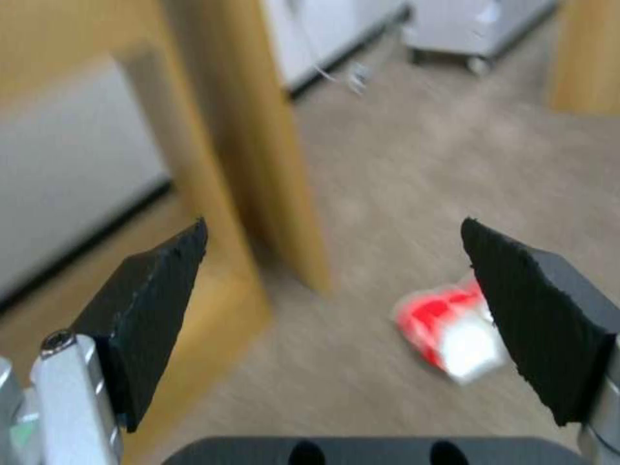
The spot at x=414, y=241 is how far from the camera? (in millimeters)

I'd estimate 643 millimeters.

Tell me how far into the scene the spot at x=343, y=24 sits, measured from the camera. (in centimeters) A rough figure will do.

The depth is 134 centimeters.

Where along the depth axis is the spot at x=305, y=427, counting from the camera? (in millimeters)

I'd say 482 millimeters.

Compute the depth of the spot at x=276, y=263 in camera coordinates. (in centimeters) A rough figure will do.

That's 72 centimeters.

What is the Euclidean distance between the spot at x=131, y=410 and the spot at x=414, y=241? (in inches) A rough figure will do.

That's roughly 24 inches.

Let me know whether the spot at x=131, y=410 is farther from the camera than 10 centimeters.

No.

